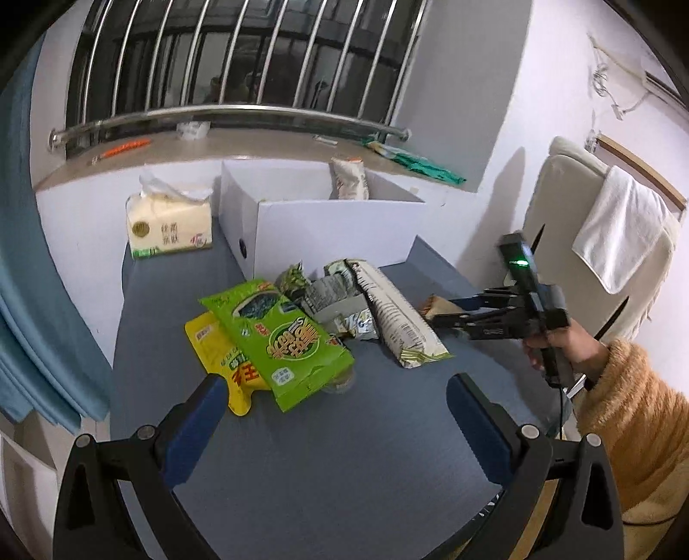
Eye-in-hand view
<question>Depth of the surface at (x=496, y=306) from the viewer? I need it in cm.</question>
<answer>32.7 centimetres</answer>
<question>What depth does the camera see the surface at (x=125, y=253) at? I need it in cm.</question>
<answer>39.6 centimetres</answer>
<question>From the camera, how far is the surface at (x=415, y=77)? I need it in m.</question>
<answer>0.799 metres</answer>
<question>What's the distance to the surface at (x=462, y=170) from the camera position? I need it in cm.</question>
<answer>75.2 centimetres</answer>
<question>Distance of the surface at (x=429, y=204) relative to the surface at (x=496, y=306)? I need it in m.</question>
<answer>0.446 metres</answer>
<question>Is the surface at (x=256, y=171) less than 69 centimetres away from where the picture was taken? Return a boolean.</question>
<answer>true</answer>
